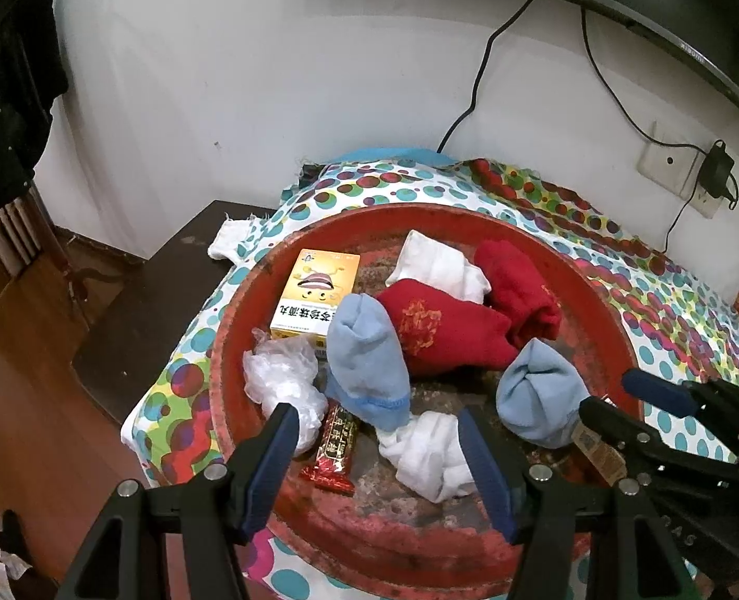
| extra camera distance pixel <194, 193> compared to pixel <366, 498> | 21 in. |
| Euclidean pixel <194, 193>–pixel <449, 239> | 26 in. |
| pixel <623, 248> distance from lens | 14 in. |
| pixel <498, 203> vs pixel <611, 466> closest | Pixel <611, 466>. |
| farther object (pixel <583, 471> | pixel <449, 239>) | Pixel <449, 239>. |
